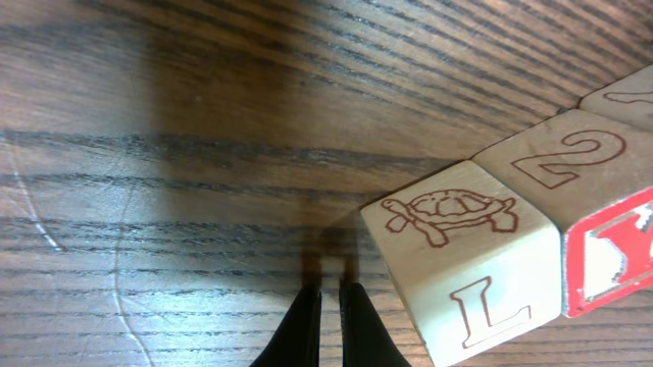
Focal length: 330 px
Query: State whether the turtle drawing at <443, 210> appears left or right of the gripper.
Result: The answer is right.
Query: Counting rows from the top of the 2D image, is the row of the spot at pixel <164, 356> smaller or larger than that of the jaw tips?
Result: The row number is larger for the spot at pixel <164, 356>.
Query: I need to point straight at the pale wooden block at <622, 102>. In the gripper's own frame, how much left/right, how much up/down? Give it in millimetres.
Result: You'd move 71 millimetres right and 55 millimetres up.
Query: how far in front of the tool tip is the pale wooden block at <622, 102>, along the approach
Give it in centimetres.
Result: 0.8 centimetres ahead.
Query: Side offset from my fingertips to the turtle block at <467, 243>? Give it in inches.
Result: 1.2 inches right, more or less.
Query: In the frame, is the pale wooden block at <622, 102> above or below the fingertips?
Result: In the frame, the pale wooden block at <622, 102> is above the fingertips.
